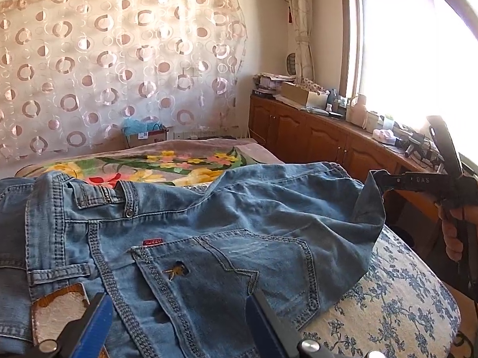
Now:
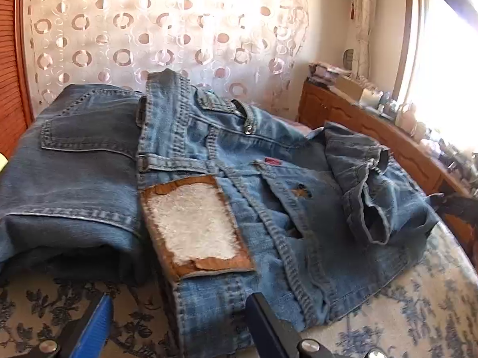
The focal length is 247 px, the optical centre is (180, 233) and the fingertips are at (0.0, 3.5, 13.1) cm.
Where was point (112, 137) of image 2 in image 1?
[12, 253]
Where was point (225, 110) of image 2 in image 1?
[101, 202]
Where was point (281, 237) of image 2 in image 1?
[140, 329]
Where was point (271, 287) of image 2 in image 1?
out of view
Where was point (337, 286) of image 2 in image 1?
[214, 357]
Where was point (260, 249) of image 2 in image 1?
[116, 345]
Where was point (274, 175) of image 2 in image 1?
[151, 258]
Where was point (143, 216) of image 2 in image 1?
[31, 327]
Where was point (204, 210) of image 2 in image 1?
[71, 318]
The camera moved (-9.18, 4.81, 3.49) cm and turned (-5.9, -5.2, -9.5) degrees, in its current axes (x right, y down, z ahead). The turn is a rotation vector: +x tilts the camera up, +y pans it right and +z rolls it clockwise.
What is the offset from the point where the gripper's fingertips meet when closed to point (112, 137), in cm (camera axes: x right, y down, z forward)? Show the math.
Same point in image 1: (12, 253)
Lens distortion: too large to triangulate
Depth by eye ≈ 18.0 cm
Right of the camera ≈ -5.4 cm
Down from the camera ≈ -7.7 cm
Offset = (right, down, depth) - fingertips = (-5.4, -7.7, 18.0) - (0.0, 3.5, 13.1) = (-5.4, -11.2, 4.9) cm
Between the fingers? no
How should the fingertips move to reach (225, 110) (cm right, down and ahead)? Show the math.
Same point in image 1: (101, 202)
Lens distortion: too large to triangulate
Depth by eye ≈ 20.8 cm
Right of the camera ≈ 4.2 cm
Down from the camera ≈ -11.6 cm
Offset = (right, down, depth) - fingertips = (4.2, -11.6, 20.8) - (0.0, 3.5, 13.1) = (4.2, -15.1, 7.7) cm
Between the fingers? no
